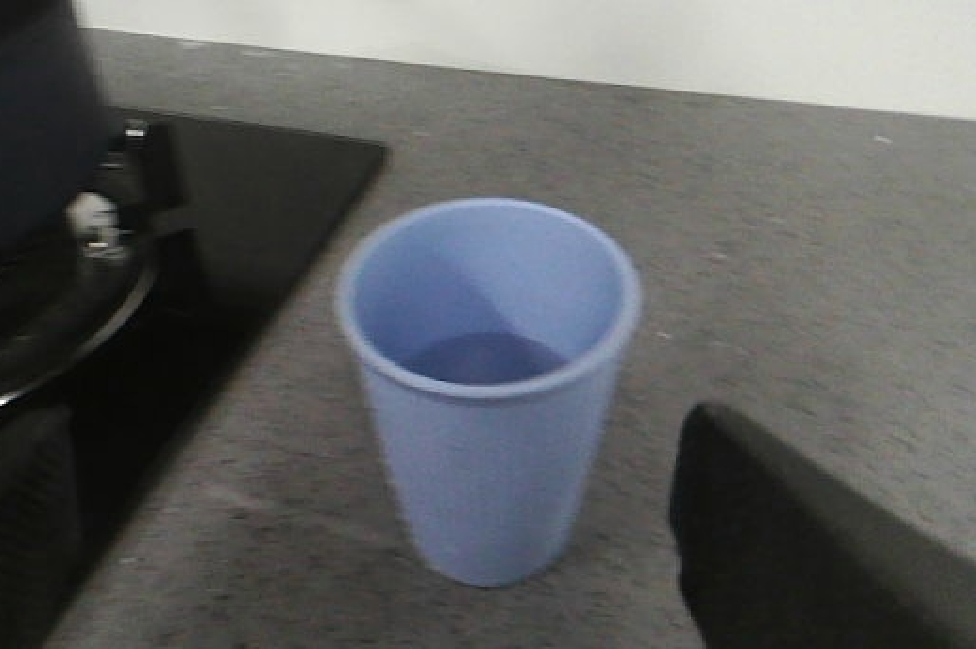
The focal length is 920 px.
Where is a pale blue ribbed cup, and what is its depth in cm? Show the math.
Pixel: (489, 308)
Opposite edges: (413, 541), (519, 200)
Span in the image = √((519 − 413)² + (541 − 200)²) = 357 px
Real span ≈ 11.8 cm
Depth = focal length × real span / span in the image = 920 × 11.8 / 357 = 30.4 cm
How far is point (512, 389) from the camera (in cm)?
23.3
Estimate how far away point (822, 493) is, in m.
0.09
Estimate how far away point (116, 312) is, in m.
0.42
